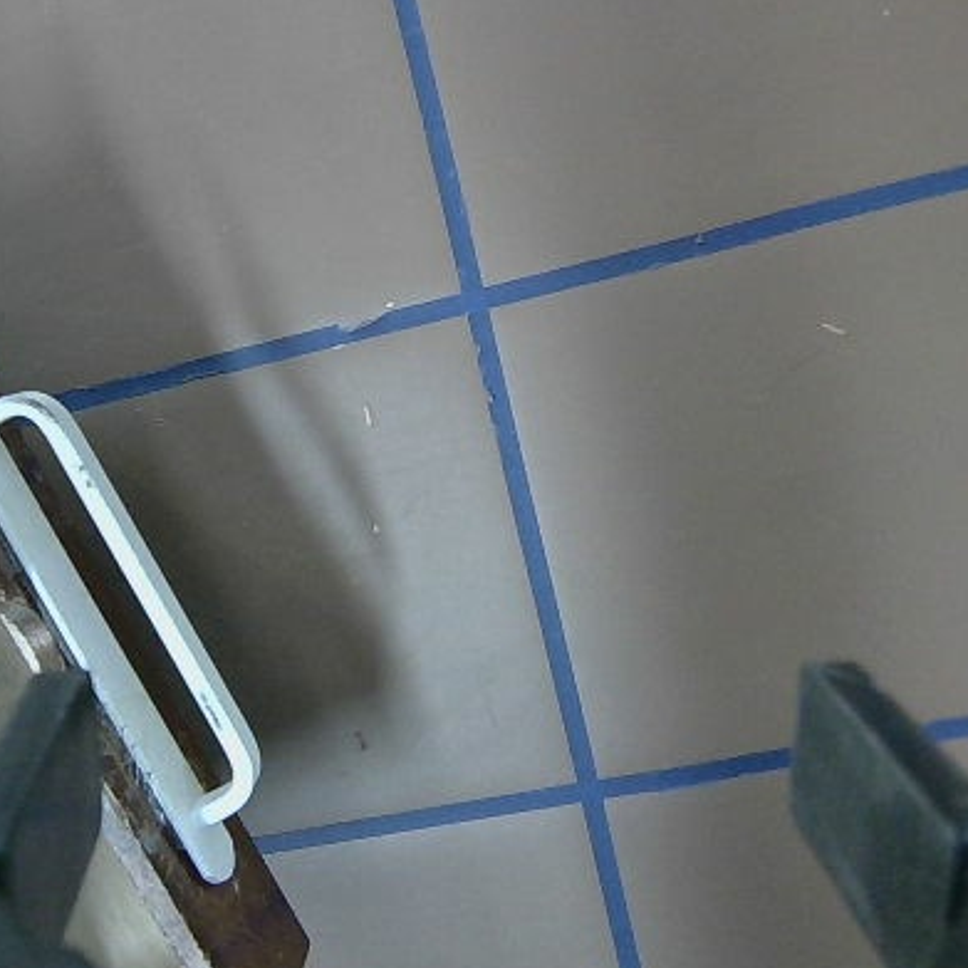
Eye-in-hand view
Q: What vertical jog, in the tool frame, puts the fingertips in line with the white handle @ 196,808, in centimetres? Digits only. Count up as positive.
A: -14.8
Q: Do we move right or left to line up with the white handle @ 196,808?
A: left
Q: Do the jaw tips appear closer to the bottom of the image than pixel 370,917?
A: no
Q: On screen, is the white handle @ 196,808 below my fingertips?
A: yes
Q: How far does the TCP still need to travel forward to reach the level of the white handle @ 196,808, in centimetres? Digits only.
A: 21.5
